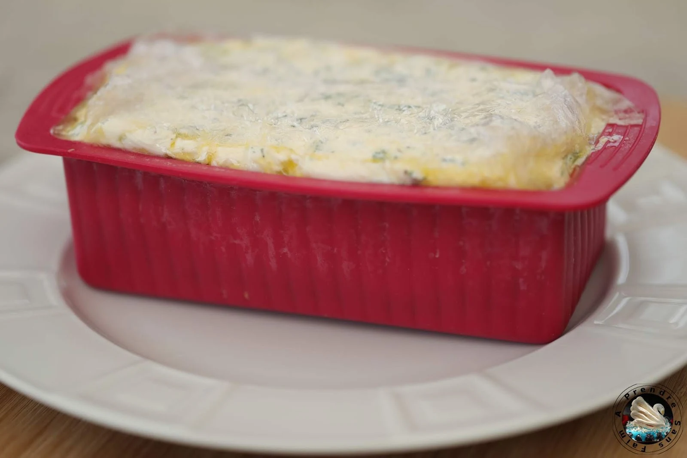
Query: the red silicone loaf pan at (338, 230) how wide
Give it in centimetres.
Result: 10.3 cm.
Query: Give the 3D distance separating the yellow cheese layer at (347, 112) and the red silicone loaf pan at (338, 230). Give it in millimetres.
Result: 56 mm.
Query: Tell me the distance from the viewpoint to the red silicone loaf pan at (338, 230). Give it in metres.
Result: 0.430 m.
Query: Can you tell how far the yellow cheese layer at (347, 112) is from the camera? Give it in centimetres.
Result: 46.1 cm.
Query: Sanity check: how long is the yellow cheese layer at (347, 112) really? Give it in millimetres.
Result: 210 mm.
